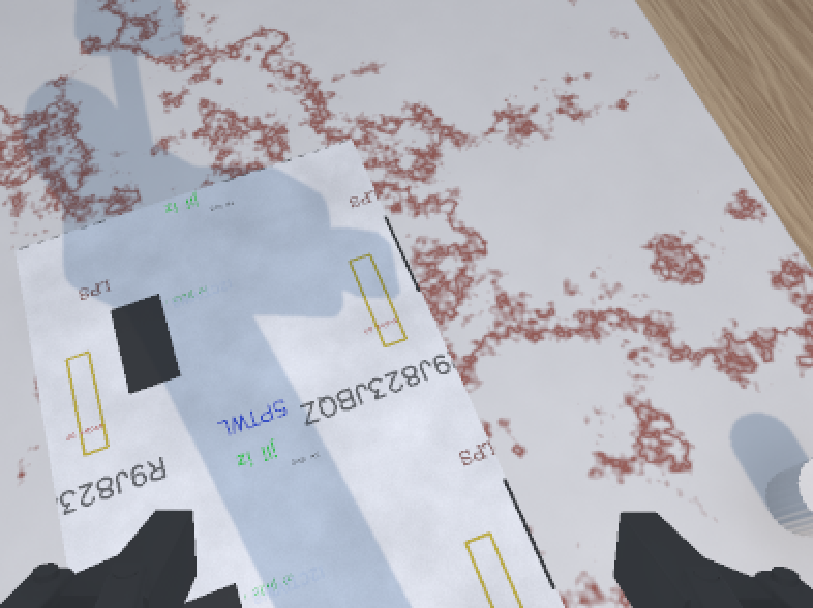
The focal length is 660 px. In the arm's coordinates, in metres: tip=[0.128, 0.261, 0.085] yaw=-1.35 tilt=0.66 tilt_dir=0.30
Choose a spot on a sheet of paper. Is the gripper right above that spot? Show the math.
Sheet of paper: at (282, 429)
Where the gripper would land if lowered vertically: (408, 586)
Error right in the picture ≈ -0.062 m
Error up in the picture ≈ 0.074 m
Picture right, in the arm's axes = (cos(yaw), sin(yaw)) = (cos(-1.35), sin(-1.35)) = (0.219, -0.976)
Picture up, in the arm's axes = (-sin(yaw), cos(yaw)) = (0.976, 0.219)
Move = error right × picture right + error up × picture up = -0.062 × (0.219, -0.976) + 0.074 × (0.976, 0.219) = (0.059, 0.077) m
Goal = tip + move = (0.128, 0.261) + (0.059, 0.077) = (0.187, 0.338) m
Length of the move = √(0.059² + 0.077²) = 0.097 m
Lined up (within 0.02 m)? 0.097 ≥ 0.02, so no
